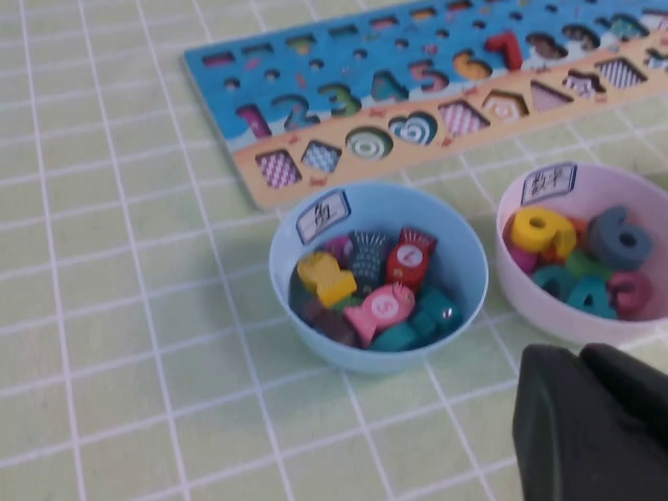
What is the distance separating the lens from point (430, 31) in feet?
1.80

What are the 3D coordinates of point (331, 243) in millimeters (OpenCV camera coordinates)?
(-3, -8, 393)

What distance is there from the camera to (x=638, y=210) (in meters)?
0.39

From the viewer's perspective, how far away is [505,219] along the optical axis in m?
0.39

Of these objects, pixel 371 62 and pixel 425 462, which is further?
pixel 371 62

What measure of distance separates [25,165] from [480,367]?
332 mm

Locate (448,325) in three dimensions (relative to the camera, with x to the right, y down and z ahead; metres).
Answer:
(0.061, 0.037, 0.346)

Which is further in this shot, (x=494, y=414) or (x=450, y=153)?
(x=450, y=153)

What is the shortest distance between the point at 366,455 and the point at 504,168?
0.23 metres

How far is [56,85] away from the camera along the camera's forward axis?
1.620 feet

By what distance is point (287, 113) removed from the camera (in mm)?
480

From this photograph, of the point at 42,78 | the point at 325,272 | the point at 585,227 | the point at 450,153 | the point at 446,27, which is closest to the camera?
the point at 325,272

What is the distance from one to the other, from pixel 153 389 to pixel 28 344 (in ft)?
0.26

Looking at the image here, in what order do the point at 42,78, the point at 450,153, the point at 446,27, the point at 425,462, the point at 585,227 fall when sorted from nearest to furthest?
the point at 425,462 < the point at 585,227 < the point at 450,153 < the point at 42,78 < the point at 446,27

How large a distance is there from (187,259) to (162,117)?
0.444 feet

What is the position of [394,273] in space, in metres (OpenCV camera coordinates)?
(0.034, 0.010, 0.364)

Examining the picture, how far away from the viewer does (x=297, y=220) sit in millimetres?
370

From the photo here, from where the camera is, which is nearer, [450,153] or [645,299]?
[645,299]

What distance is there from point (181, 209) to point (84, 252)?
0.07 m

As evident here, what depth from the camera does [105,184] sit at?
434 mm

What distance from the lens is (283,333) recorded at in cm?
37.0

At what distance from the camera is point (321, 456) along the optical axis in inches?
12.90

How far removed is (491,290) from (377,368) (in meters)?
0.10
